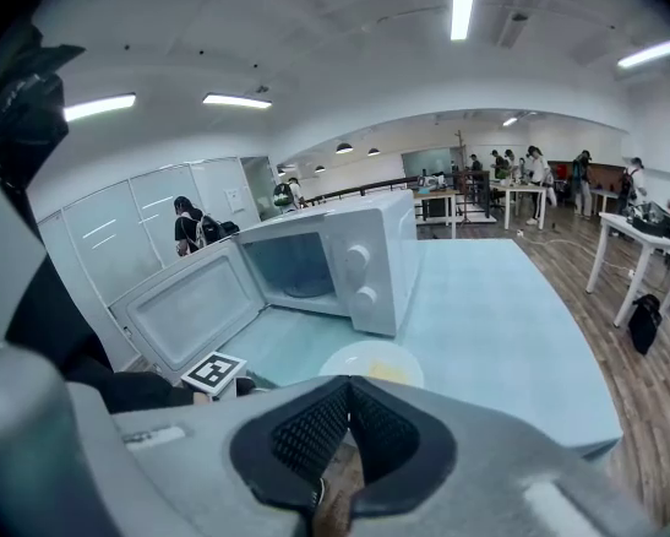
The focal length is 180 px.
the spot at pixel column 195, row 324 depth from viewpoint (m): 0.40
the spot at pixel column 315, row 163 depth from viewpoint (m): 5.05
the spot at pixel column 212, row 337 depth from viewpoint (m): 0.44
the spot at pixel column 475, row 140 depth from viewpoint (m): 3.26
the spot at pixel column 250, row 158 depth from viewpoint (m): 3.70
